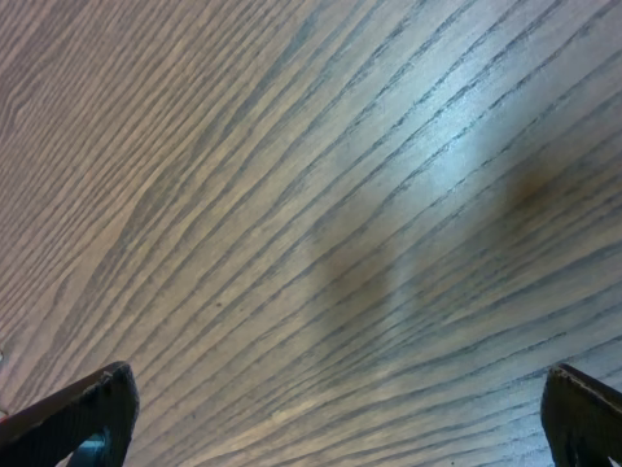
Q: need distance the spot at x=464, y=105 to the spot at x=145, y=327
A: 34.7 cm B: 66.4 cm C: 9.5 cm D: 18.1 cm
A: D
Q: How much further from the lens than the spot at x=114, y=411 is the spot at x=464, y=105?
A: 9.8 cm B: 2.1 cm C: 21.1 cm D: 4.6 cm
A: D
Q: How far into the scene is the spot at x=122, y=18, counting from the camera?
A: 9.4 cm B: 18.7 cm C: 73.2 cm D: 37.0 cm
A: B
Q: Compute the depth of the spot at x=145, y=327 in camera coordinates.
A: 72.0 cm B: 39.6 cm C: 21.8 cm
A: C
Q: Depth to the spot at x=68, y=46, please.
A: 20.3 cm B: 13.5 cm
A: A
